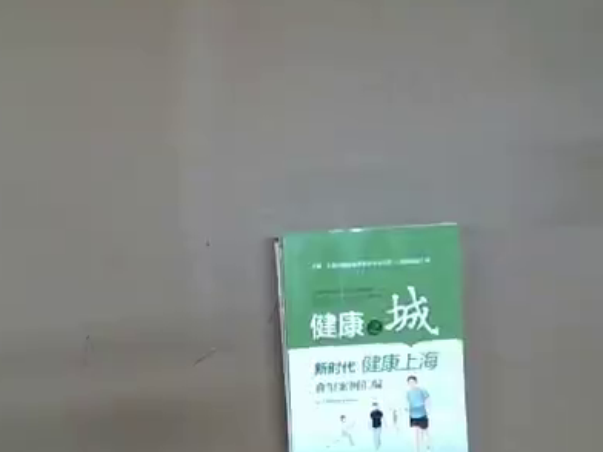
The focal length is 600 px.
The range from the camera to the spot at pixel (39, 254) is sixty centimetres.
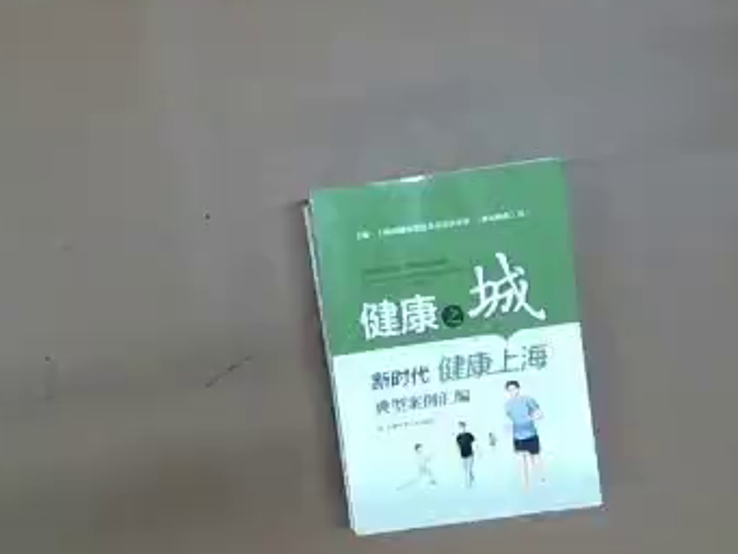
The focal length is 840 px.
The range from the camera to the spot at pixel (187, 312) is sixty-one centimetres.
